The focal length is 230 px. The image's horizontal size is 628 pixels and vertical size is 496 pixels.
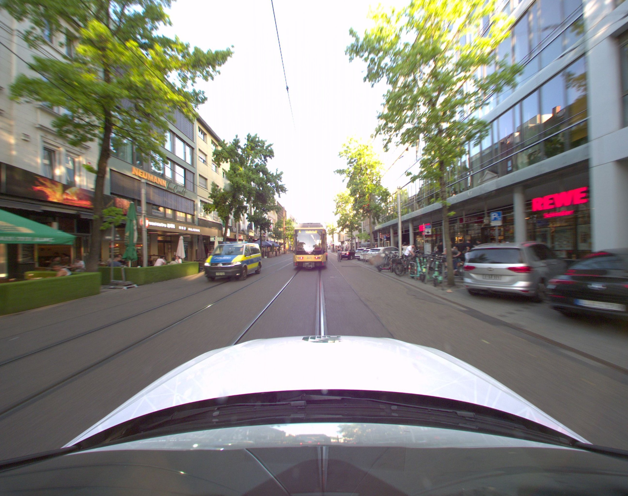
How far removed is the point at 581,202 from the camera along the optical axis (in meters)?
8.21

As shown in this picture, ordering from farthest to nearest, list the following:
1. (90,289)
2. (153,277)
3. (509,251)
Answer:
1. (153,277)
2. (90,289)
3. (509,251)

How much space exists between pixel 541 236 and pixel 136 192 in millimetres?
26891

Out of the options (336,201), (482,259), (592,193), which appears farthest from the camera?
(336,201)

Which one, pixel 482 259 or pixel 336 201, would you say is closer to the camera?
pixel 482 259

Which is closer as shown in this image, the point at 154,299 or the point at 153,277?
the point at 154,299

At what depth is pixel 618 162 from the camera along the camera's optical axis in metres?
6.96

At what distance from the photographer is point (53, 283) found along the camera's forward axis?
24.5ft

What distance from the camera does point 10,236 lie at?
633 centimetres

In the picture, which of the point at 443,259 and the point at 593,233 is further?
the point at 443,259

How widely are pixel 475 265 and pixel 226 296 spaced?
7.91 meters

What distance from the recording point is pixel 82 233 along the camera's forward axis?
1380 cm

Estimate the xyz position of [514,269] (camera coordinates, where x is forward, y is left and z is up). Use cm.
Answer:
(627, -522, -60)

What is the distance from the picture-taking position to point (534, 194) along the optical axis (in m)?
12.3

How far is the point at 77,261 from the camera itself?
14.2 meters

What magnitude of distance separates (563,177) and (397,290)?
321 inches

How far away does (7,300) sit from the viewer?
639 centimetres

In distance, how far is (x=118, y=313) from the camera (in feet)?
20.0

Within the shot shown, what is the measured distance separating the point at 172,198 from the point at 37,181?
12.8 meters

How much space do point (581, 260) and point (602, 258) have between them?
1.34 ft

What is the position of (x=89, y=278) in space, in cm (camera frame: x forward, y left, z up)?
(864, 842, -115)

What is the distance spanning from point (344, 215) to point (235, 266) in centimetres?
2859

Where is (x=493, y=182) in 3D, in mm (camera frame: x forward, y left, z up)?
(11705, -8737, 3171)
